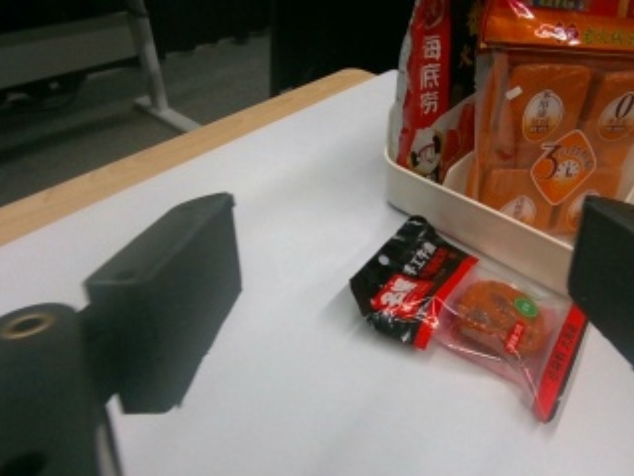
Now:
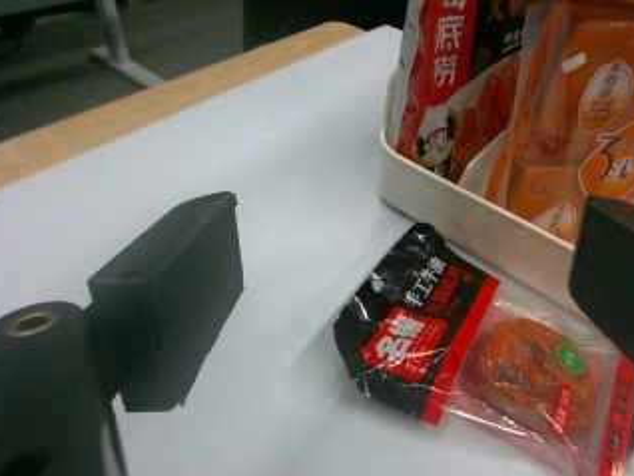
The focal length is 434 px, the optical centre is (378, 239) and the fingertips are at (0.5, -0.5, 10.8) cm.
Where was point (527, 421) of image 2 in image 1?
[488, 343]
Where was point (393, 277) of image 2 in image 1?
[395, 255]
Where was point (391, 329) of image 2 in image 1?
[392, 288]
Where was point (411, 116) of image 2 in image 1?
[405, 136]
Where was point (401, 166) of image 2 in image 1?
[401, 174]
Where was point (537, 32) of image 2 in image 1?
[486, 73]
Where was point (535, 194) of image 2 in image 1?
[500, 190]
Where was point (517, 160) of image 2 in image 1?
[484, 165]
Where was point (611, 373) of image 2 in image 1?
[561, 320]
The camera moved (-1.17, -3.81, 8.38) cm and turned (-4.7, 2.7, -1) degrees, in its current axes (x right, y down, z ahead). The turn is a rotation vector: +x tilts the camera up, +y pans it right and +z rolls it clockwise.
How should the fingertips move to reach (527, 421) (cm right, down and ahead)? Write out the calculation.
Same point in image 1: (488, 343)
Lens distortion: small
Corrected for the turn = (488, 343) rotated by (4.7, -2.7, 1) degrees = (463, 307)
Shift in y = 307 - 421 = -114 px
Pixels from centre = 307 - 239 = 68 px
Depth = (focal length * move down - pixels from centre * move ahead) / shift = (434 * (-3.81) - 68 * 8.38) / (-114) = (-1653.54 - 569.84) / (-114) = -2223.38 / (-114) = 19.5 cm
Right of the camera = (x - centre x) * depth / focal length = (527 - 378) * 19.5 / 434 = 6.7 cm
Down from the camera = (y - centre y) * depth / focal length = (421 - 239) * 19.5 / 434 = 8.2 cm
From the fingertips = (right, down, depth) - fingertips = (6.7, 8.2, 19.5) - (0.5, -0.5, 10.8) = (6.2, 8.7, 8.7) cm
Would the fingertips close on that exact spot? no
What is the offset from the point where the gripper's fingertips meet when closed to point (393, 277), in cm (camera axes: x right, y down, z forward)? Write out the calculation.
Same point in image 1: (395, 255)
Lens distortion: small
Corrected for the turn = (395, 255) rotated by (4.7, -2.7, 1) degrees = (375, 219)
Shift in y = 219 - 277 = -58 px
Pixels from centre = 219 - 239 = -20 px
Depth = (focal length * move down - pixels from centre * move ahead) / shift = (434 * (-3.81) - (-20) * 8.38) / (-58) = (-1653.54 - (-167.6)) / (-58) = -1485.94 / (-58) = 25.6 cm
Right of the camera = (x - centre x) * depth / focal length = (393 - 378) * 25.6 / 434 = 0.9 cm
Down from the camera = (y - centre y) * depth / focal length = (277 - 239) * 25.6 / 434 = 2.2 cm
From the fingertips = (right, down, depth) - fingertips = (0.9, 2.2, 25.6) - (0.5, -0.5, 10.8) = (0.4, 2.7, 14.8) cm
Would the fingertips close on that exact spot? no
